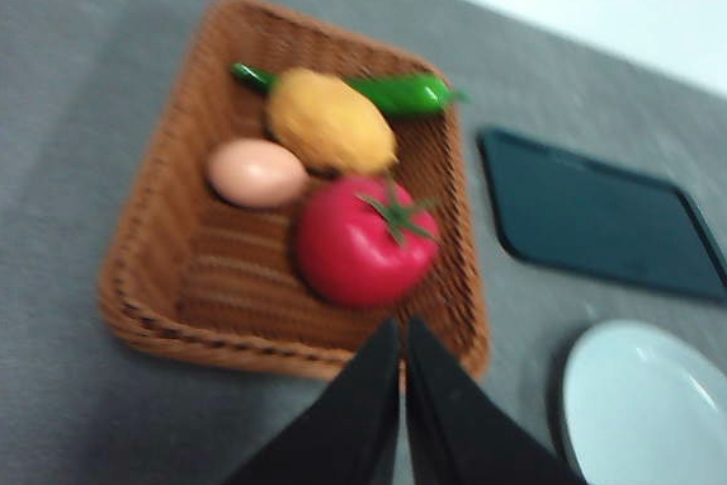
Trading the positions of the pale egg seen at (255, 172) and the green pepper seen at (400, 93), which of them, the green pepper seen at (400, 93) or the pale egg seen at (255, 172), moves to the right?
the pale egg
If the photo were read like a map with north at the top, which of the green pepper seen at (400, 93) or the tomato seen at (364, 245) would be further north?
the green pepper
